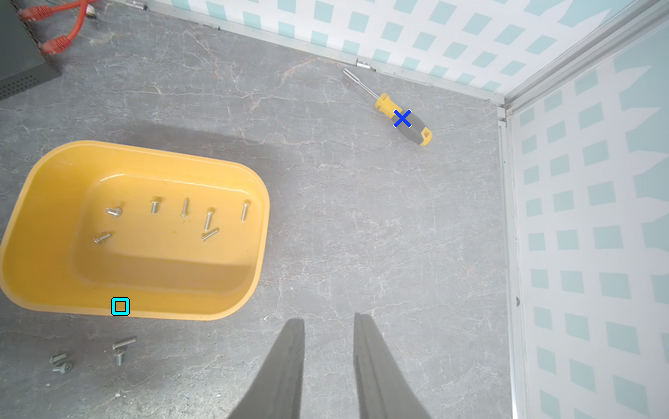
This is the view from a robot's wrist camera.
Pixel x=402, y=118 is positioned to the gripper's right.
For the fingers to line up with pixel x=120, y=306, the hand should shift 219 mm left.
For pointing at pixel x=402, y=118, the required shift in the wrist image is up.
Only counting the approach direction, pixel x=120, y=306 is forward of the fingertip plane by 107 mm.
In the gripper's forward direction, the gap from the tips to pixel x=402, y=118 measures 350 mm.
